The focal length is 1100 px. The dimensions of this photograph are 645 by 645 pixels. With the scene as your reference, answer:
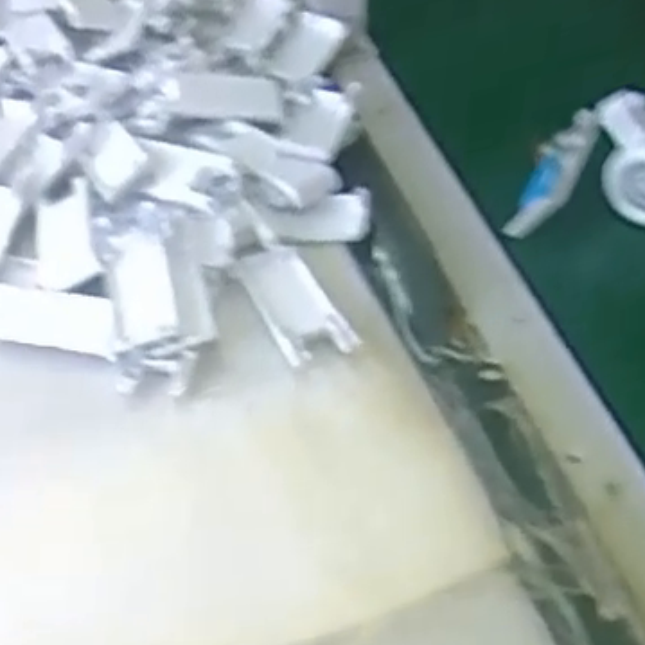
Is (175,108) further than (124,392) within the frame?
Yes

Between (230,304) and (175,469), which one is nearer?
(175,469)

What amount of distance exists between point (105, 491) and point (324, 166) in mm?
292

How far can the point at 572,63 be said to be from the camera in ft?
3.651

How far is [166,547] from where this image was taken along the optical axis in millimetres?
543

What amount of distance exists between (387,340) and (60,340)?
19.5 centimetres

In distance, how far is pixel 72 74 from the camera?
819 mm

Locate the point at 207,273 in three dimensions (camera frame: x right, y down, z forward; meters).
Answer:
(-0.072, -0.030, 0.687)

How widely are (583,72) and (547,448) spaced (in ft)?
2.023

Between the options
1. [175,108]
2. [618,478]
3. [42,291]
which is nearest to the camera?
[618,478]

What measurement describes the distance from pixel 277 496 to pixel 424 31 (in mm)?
582

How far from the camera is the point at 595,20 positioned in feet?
3.585

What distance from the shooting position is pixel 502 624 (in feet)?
1.701

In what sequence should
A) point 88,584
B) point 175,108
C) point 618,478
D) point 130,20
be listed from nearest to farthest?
point 88,584, point 618,478, point 175,108, point 130,20

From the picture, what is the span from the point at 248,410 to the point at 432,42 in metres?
0.529

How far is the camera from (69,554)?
542 millimetres

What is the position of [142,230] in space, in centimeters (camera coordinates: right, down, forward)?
(-11.4, -5.8, 70.2)

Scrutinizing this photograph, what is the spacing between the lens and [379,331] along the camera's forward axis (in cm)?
65.9

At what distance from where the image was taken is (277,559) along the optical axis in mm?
535

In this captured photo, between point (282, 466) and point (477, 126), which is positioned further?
point (477, 126)

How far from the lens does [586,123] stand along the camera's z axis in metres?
0.773

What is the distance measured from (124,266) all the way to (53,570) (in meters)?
0.209

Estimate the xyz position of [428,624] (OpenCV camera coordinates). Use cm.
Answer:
(5.0, 14.3, 51.4)
